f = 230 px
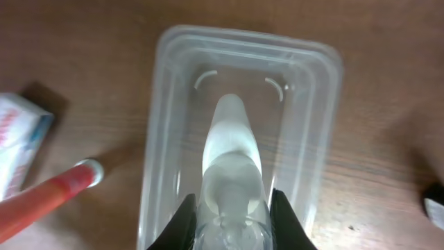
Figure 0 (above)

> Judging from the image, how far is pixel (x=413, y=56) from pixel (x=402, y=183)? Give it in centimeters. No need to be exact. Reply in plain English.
Somewhere around 15 cm.
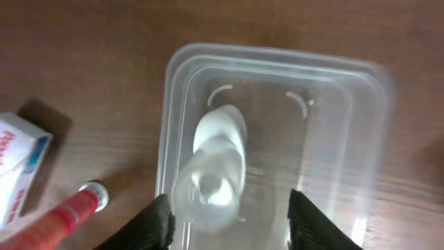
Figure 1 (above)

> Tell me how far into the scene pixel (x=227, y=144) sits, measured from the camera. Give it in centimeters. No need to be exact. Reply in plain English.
The depth is 13 cm.
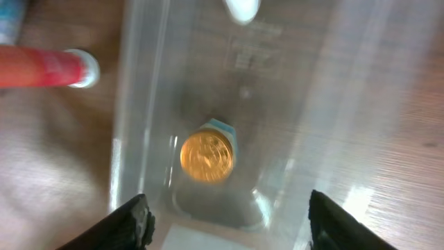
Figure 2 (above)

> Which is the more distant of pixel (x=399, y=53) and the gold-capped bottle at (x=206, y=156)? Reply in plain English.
Pixel (x=399, y=53), by depth.
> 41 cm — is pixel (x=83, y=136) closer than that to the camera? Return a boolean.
True
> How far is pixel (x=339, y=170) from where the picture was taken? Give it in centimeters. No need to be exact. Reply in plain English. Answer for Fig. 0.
Estimated at 27 cm.
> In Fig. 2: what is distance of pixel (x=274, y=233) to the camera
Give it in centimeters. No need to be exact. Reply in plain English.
24 cm, roughly.
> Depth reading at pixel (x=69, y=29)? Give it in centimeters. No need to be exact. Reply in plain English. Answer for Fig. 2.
Approximately 21 cm.
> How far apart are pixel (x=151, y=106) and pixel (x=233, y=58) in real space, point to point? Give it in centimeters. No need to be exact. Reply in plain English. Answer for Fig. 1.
Around 14 cm, point to point.
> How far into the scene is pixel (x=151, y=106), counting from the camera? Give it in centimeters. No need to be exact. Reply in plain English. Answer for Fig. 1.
It's roughly 24 cm from the lens.
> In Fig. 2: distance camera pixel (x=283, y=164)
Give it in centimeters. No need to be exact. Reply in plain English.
22 cm or so.
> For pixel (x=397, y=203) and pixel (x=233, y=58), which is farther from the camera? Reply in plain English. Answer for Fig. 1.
I think pixel (x=397, y=203).
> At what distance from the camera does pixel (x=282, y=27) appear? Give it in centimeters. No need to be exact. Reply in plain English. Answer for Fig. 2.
Roughly 19 cm from the viewpoint.
